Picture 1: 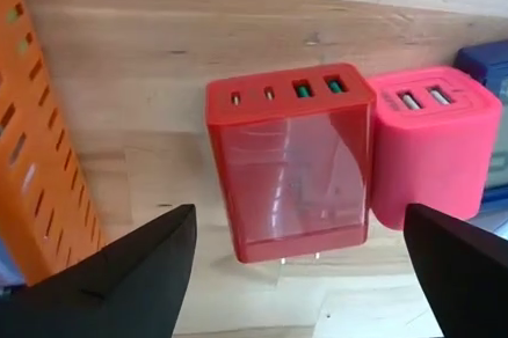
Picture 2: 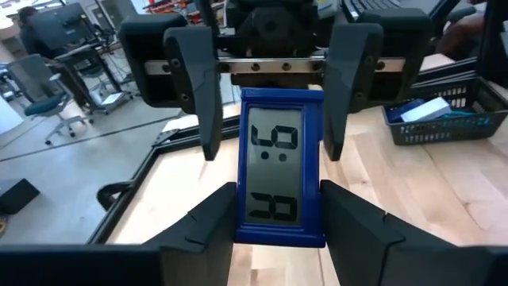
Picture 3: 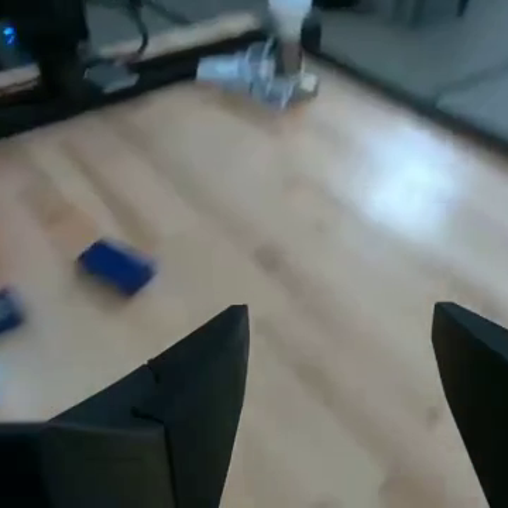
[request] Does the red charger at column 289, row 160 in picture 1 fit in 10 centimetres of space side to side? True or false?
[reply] true
